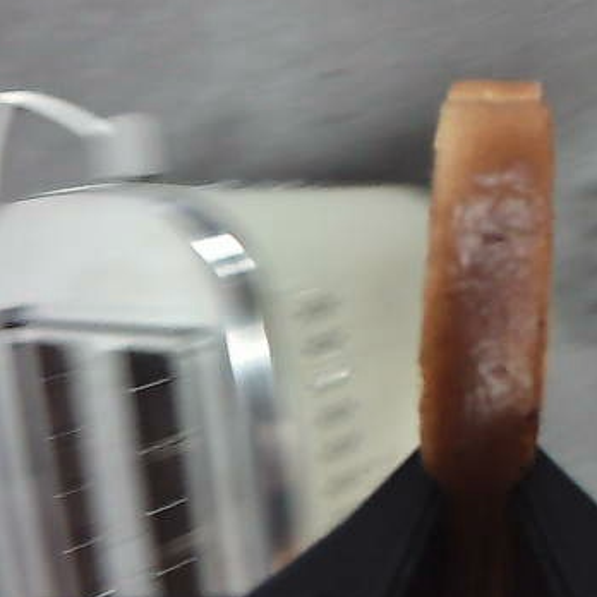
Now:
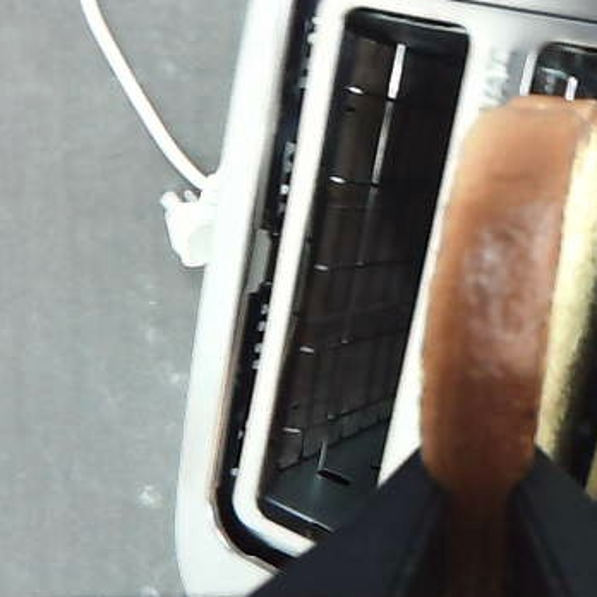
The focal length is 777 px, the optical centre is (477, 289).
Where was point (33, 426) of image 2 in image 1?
out of view
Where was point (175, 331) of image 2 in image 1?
hidden
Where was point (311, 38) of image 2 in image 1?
out of view
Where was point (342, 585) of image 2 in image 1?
on the gripper
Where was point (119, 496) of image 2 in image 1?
out of view
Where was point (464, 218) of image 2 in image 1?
moved
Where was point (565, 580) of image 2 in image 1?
on the gripper
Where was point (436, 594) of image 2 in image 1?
on the gripper
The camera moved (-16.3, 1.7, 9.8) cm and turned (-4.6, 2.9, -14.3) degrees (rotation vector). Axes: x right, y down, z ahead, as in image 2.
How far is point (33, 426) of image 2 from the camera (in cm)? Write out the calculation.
Match in image 1: out of view, so can't triangulate
Depth by eye: about 53.6 cm
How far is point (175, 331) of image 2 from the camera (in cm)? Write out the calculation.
Match in image 1: hidden, so can't triangulate
Depth by eye: about 47.1 cm
